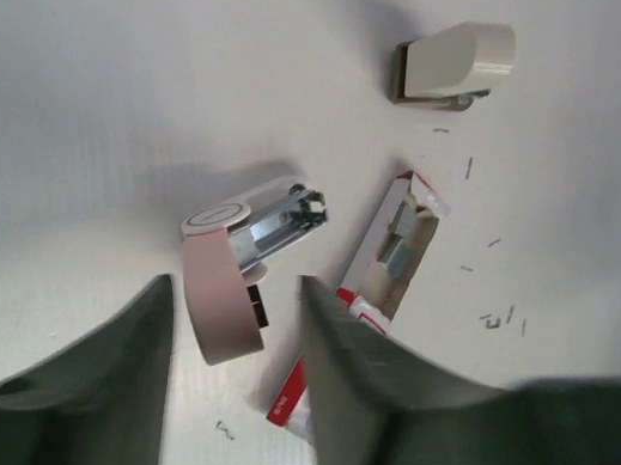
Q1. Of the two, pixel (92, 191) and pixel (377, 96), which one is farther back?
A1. Pixel (377, 96).

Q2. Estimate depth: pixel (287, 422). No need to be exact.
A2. 223 mm.

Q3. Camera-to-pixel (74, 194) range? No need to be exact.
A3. 160 mm.

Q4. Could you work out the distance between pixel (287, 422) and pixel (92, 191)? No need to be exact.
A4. 128 mm.

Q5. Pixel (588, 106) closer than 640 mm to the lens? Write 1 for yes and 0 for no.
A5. 1

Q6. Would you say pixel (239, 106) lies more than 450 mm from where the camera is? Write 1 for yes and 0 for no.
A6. 0

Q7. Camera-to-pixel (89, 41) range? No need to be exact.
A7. 156 mm.

